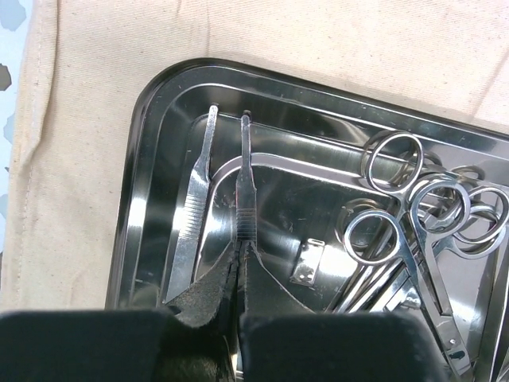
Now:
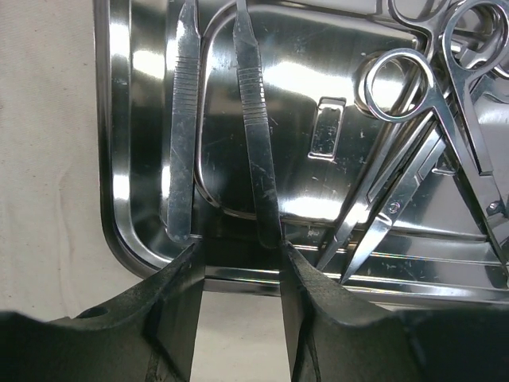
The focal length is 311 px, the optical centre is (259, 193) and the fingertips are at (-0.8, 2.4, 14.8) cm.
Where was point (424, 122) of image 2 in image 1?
[392, 268]
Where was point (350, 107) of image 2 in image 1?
[329, 248]
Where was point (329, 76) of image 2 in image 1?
[313, 222]
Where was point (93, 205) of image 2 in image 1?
[98, 302]
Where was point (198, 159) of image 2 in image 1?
[194, 274]
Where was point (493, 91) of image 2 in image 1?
[453, 247]
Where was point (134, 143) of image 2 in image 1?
[142, 256]
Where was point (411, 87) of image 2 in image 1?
[383, 238]
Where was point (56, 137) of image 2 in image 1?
[76, 245]
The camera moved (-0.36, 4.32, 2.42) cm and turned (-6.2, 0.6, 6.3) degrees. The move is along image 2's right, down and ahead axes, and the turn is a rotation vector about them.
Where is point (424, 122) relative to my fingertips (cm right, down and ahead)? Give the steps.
In image 1: (392, 268)
Lens distortion: small
Corrected for the turn = (392, 268) rotated by (6.2, -0.6, -6.3) degrees = (391, 219)
Shift in y = 219 - 122 = 97 px
Pixels from centre = 219 - 193 = 26 px
Depth = (focal length * move down - pixels from centre * move ahead) / shift = (311 * 4.32 - 26 * 2.42) / 97 = (1343.52 - 62.92) / 97 = 1280.6 / 97 = 13.2 cm
Right of the camera = (x - centre x) * depth / focal length = (424 - 259) * 13.2 / 311 = 7.0 cm
Down from the camera = (y - centre y) * depth / focal length = (122 - 193) * 13.2 / 311 = -3.0 cm
From the fingertips = (right, down, depth) - fingertips = (7.0, -3.0, 13.2) - (-0.8, 2.4, 14.8) = (7.8, -5.4, -1.6) cm
Between the fingers? no
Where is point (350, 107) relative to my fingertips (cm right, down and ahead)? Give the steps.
In image 1: (329, 248)
Lens distortion: small
Corrected for the turn = (329, 248) rotated by (6.2, -0.6, -6.3) degrees = (328, 206)
Shift in y = 206 - 107 = 99 px
Pixels from centre = 206 - 193 = 13 px
Depth = (focal length * move down - pixels from centre * move ahead) / shift = (311 * 4.32 - 13 * 2.42) / 99 = (1343.52 - 31.46) / 99 = 1312.06 / 99 = 13.3 cm
Right of the camera = (x - centre x) * depth / focal length = (350 - 259) * 13.3 / 311 = 3.9 cm
Down from the camera = (y - centre y) * depth / focal length = (107 - 193) * 13.3 / 311 = -3.7 cm
From the fingertips = (right, down, depth) - fingertips = (3.9, -3.7, 13.3) - (-0.8, 2.4, 14.8) = (4.7, -6.1, -1.5) cm
Between the fingers? no
